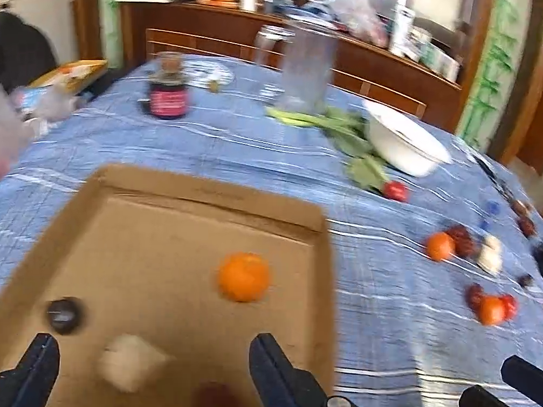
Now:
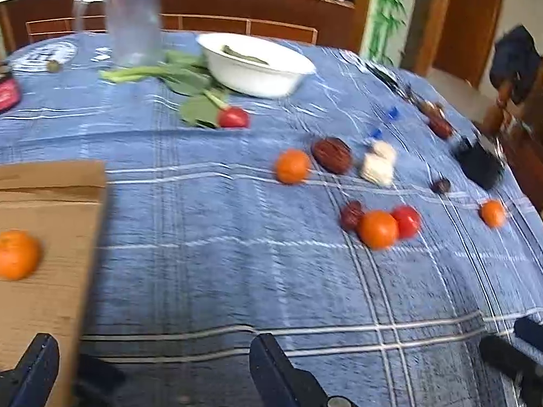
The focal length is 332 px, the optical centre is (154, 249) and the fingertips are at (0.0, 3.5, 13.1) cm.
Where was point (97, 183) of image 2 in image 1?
[317, 228]
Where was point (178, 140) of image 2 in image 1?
[354, 200]
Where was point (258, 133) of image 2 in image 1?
[411, 209]
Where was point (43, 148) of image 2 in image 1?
[235, 172]
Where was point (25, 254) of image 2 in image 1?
[262, 279]
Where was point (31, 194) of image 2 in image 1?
[240, 218]
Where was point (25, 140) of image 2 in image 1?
[213, 158]
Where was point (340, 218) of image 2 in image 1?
[466, 296]
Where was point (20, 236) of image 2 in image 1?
[259, 261]
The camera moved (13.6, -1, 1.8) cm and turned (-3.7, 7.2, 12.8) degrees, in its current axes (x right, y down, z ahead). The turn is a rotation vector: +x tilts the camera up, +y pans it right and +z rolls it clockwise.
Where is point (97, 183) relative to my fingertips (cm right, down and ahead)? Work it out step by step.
Same point in image 1: (317, 228)
Lens distortion: too large to triangulate
Depth ≈ 24.9 cm
Right of the camera ≈ -4.4 cm
Down from the camera ≈ -5.1 cm
From the fingertips = (right, down, depth) − fingertips = (-4.4, -5.1, 24.9) − (0.0, 3.5, 13.1) = (-4.4, -8.6, 11.8) cm
Between the fingers? no
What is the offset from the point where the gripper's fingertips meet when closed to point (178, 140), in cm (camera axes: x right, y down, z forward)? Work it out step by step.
Same point in image 1: (354, 200)
Lens distortion: too large to triangulate
Depth ≈ 31.3 cm
Right of the camera ≈ 2.3 cm
Down from the camera ≈ -10.7 cm
From the fingertips = (right, down, depth) − fingertips = (2.3, -10.7, 31.3) − (0.0, 3.5, 13.1) = (2.3, -14.2, 18.2) cm
Between the fingers? no
